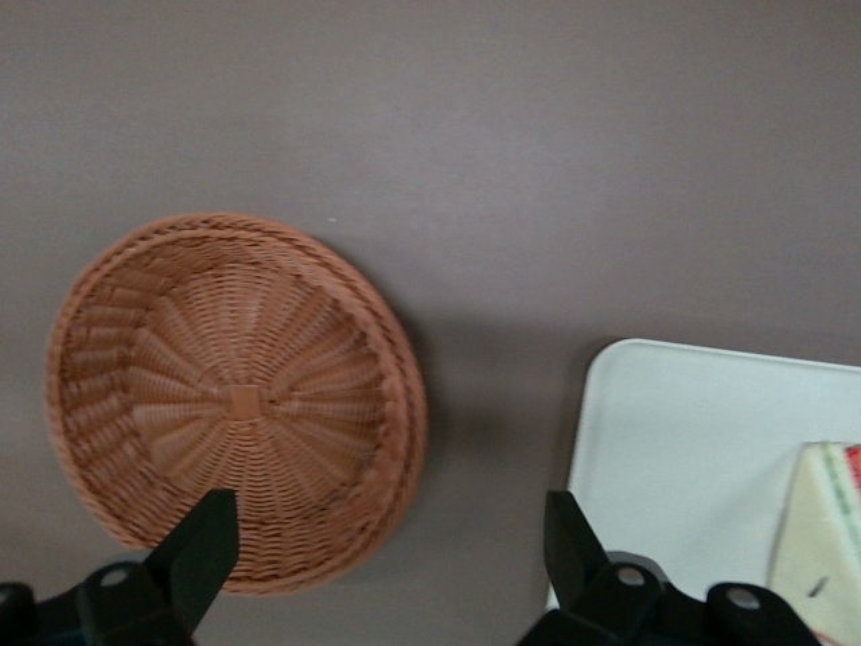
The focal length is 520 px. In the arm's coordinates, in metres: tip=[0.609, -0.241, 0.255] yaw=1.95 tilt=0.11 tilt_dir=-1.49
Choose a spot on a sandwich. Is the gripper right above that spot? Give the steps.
Sandwich: pixel (824, 540)
Spot straight below the gripper: (450, 353)
Gap right in the picture ≈ 0.281 m
Gap up in the picture ≈ -0.139 m
Picture right, in the arm's axes = (cos(yaw), sin(yaw)) = (cos(1.95), sin(1.95)) = (-0.370, 0.929)
Picture up, in the arm's axes = (-sin(yaw), cos(yaw)) = (-0.929, -0.370)
Move = gap right * picture right + gap up * picture up = 0.281 * (-0.370, 0.929) + (-0.139) * (-0.929, -0.370) = (0.025, 0.312) m
New position = tip + move = (0.609, -0.241) + (0.025, 0.312) = (0.634, 0.071) m
Distance to move = sqrt(0.025^2 + 0.312^2) = 0.313 m
Lined up (within 0.02 m)? 0.313 >= 0.02, so no
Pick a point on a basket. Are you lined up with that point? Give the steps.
Basket: pixel (236, 399)
Spot straight below the gripper: (450, 353)
Gap right in the picture ≈ -0.174 m
Gap up in the picture ≈ -0.037 m
Picture right, in the arm's axes = (cos(yaw), sin(yaw)) = (cos(1.95), sin(1.95)) = (-0.370, 0.929)
Picture up, in the arm's axes = (-sin(yaw), cos(yaw)) = (-0.929, -0.370)
Move = gap right * picture right + gap up * picture up = -0.174 * (-0.370, 0.929) + (-0.037) * (-0.929, -0.370) = (0.099, -0.148) m
New position = tip + move = (0.609, -0.241) + (0.099, -0.148) = (0.708, -0.389) m
Distance to move = sqrt(0.099^2 + (-0.148)^2) = 0.178 m
Lined up (within 0.02 m)? 0.178 >= 0.02, so no
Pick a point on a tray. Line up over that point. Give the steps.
Tray: pixel (673, 459)
Spot straight below the gripper: (450, 353)
Gap right in the picture ≈ 0.174 m
Gap up in the picture ≈ -0.084 m
Picture right, in the arm's axes = (cos(yaw), sin(yaw)) = (cos(1.95), sin(1.95)) = (-0.370, 0.929)
Picture up, in the arm's axes = (-sin(yaw), cos(yaw)) = (-0.929, -0.370)
Move = gap right * picture right + gap up * picture up = 0.174 * (-0.370, 0.929) + (-0.084) * (-0.929, -0.370) = (0.014, 0.193) m
New position = tip + move = (0.609, -0.241) + (0.014, 0.193) = (0.623, -0.048) m
Distance to move = sqrt(0.014^2 + 0.193^2) = 0.194 m
Already lined up (within 0.02 m)? 0.194 >= 0.02, so no
